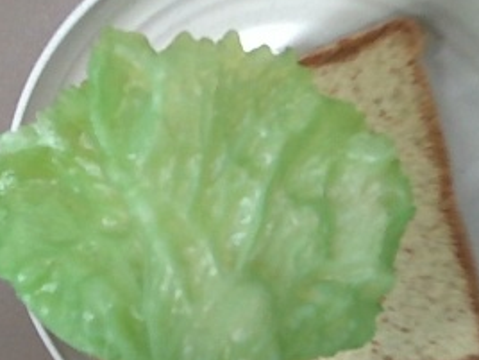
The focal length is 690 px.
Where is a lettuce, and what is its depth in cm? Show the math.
Pixel: (197, 219)
Edges: (80, 84), (326, 353)
Size in the image = √((326 - 80)² + (353 - 84)²) = 365 px
Actual size ≈ 7.8 cm
Depth = focal length · actual size / size in the image = 690 · 7.8 / 365 = 14.7 cm
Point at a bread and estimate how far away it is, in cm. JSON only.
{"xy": [435, 326], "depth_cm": 22.2}
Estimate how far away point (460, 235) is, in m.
0.214
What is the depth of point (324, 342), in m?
0.145
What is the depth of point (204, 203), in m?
0.140
